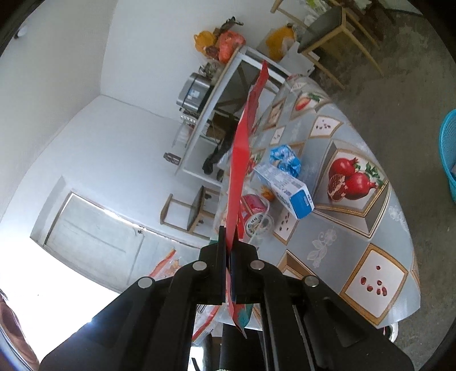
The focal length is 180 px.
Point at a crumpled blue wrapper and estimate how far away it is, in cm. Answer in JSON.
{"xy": [285, 157], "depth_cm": 32.5}
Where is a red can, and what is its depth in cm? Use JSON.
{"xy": [255, 211], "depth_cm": 32.6}
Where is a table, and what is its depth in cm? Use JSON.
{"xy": [337, 234], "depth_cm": 18.6}
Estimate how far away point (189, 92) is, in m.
1.03
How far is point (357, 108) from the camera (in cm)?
72.2
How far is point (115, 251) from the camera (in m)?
1.59
